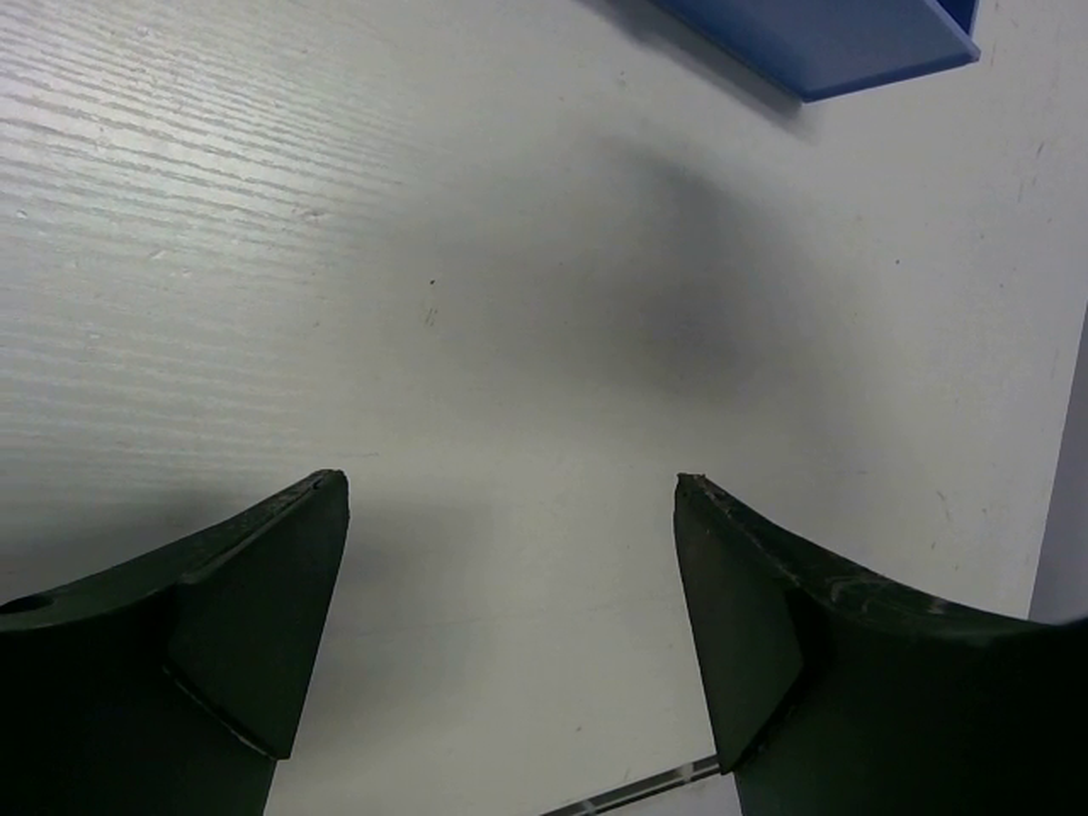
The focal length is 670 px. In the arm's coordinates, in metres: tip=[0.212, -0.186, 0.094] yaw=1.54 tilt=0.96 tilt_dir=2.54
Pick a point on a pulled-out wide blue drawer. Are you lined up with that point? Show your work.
Pulled-out wide blue drawer: at (825, 50)
Where the gripper would land if lowered straight down: (356, 440)
Gap right in the picture: about 0.190 m
Gap up in the picture: about 0.152 m
Picture right, in the arm's axes = (cos(yaw), sin(yaw)) = (cos(1.54), sin(1.54)) = (0.031, 1.000)
Picture up, in the arm's axes = (-sin(yaw), cos(yaw)) = (-1.000, 0.031)
Move = gap right * picture right + gap up * picture up = 0.190 * (0.031, 1.000) + 0.152 * (-1.000, 0.031) = (-0.146, 0.195) m
New position = tip + move = (0.212, -0.186) + (-0.146, 0.195) = (0.066, 0.009) m
Distance to move = sqrt((-0.146)^2 + 0.195^2) = 0.244 m
Lined up (within 0.02 m)? 0.244 >= 0.02, so no
